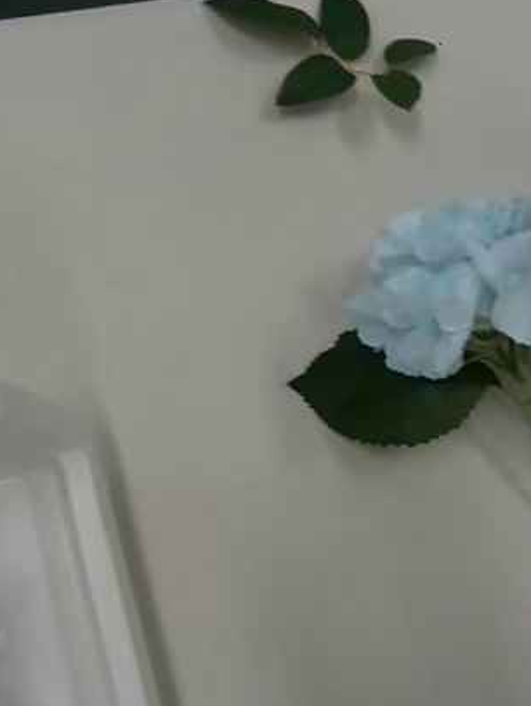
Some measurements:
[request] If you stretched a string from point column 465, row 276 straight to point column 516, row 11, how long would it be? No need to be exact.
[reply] 11 inches
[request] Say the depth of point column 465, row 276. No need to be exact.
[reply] 12 inches
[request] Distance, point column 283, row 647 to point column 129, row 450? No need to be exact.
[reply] 5 inches
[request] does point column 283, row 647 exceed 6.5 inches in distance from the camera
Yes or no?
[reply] Yes
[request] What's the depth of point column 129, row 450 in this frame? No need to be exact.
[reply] 14 inches
